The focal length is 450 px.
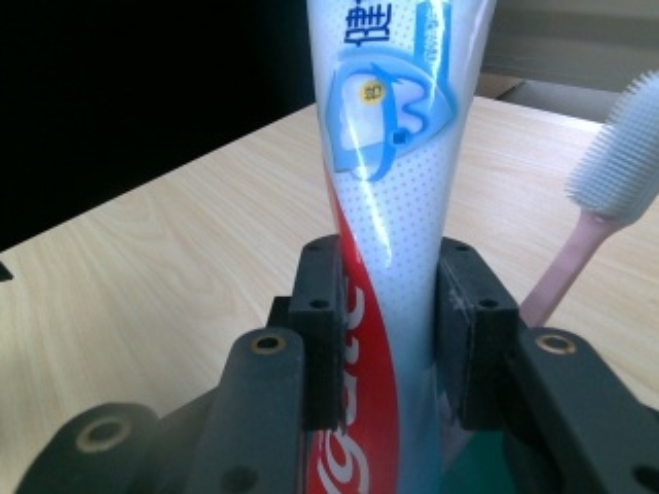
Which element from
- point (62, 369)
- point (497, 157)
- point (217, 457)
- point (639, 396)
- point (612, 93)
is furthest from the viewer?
point (612, 93)

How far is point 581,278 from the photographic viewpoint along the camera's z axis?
253 millimetres

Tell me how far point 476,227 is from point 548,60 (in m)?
1.267

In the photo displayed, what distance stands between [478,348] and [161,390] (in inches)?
8.72

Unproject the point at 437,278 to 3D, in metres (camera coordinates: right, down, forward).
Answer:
(0.023, 0.007, 0.093)

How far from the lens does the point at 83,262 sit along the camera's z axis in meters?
0.369

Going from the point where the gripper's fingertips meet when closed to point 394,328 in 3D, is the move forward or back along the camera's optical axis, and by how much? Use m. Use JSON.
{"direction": "back", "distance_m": 0.023}

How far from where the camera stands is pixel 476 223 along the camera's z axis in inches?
12.19

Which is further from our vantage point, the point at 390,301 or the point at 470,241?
the point at 470,241

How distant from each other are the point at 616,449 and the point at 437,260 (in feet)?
0.158

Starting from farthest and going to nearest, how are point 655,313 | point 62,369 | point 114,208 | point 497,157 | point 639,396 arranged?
point 114,208
point 497,157
point 62,369
point 655,313
point 639,396

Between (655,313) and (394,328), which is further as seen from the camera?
(655,313)

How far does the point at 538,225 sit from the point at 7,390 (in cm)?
35.1

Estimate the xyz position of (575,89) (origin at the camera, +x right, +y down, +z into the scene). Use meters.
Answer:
(0.741, -0.475, 1.312)

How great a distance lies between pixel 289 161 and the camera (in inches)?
17.21

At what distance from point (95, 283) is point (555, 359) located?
0.348 m

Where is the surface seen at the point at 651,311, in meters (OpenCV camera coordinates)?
(0.169, 0.034, 0.227)

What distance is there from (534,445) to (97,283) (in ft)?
1.134

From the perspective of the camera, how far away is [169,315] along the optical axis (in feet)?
0.981

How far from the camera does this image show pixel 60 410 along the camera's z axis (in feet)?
0.839

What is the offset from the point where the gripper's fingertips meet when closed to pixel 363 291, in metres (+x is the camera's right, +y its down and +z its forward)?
(-0.006, 0.002, -0.022)

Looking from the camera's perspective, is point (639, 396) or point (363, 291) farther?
point (639, 396)

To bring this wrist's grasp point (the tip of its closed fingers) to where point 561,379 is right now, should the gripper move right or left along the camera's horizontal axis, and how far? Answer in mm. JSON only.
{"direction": "right", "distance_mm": 20}

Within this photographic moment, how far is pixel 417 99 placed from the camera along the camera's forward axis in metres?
0.081

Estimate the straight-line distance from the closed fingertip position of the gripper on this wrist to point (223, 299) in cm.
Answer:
20.8

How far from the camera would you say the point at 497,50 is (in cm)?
141.7

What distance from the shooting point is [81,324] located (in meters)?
0.309
